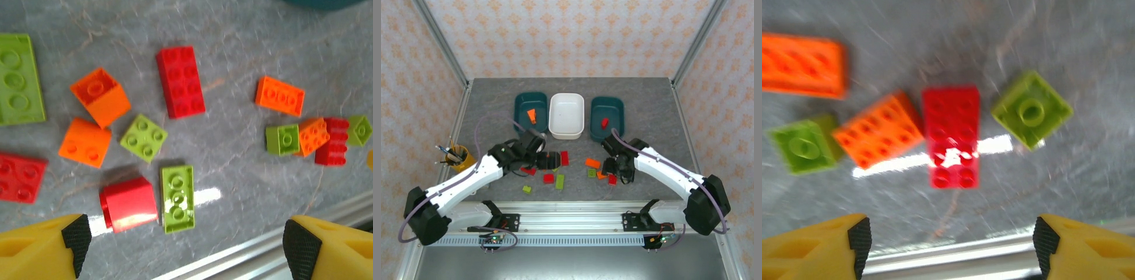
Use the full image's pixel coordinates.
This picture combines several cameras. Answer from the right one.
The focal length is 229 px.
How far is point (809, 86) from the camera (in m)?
0.137
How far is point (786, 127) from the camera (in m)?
0.134
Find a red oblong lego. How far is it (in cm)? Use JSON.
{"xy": [951, 137], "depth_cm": 13.3}
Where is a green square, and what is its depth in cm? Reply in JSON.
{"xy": [1030, 109], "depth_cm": 12.7}
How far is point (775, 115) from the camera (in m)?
0.157
